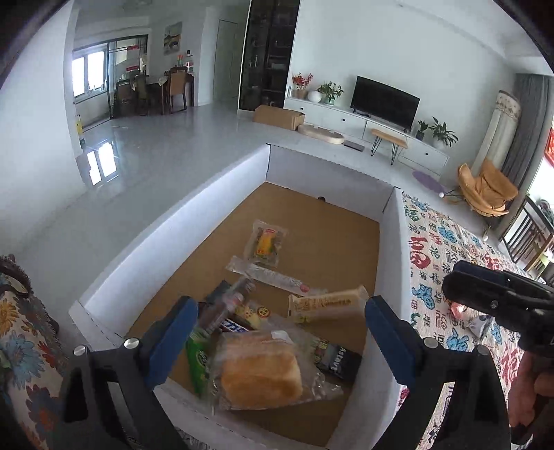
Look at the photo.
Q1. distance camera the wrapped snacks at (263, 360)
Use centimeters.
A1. 17.2cm.

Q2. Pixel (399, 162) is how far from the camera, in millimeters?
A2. 2360mm.

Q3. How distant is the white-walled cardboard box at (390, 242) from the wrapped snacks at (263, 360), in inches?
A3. 10.9in.

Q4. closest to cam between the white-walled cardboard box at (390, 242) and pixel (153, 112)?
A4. The white-walled cardboard box at (390, 242).

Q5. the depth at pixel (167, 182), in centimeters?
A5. 142.8cm.

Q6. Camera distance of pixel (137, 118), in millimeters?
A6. 2802mm.

